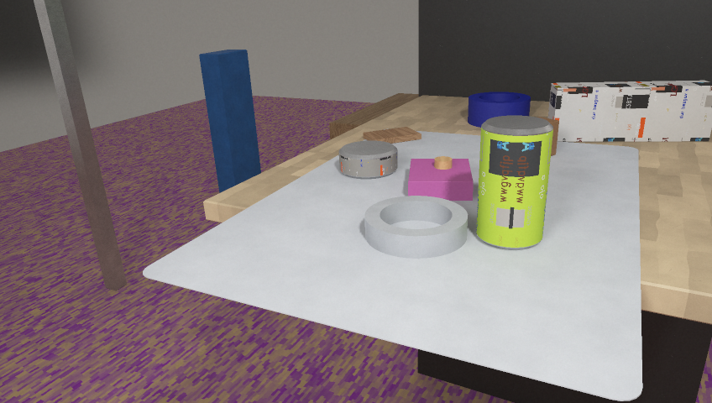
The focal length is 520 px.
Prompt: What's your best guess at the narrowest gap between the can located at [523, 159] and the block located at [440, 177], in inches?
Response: 3 inches.

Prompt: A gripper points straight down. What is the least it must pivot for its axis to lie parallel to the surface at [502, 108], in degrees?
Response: 0 degrees.

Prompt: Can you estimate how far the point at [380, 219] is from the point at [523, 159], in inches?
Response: 6 inches.

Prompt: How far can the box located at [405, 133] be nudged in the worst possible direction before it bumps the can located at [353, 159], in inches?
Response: 4 inches.

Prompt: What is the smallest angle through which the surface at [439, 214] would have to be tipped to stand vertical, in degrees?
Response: 0 degrees.

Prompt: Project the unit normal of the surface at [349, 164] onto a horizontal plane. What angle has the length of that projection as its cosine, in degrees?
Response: 0 degrees.

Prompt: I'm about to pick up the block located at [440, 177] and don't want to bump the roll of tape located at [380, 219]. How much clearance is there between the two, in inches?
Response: 2 inches.

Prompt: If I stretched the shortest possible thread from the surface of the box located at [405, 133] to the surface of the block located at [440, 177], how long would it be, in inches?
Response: 7 inches.

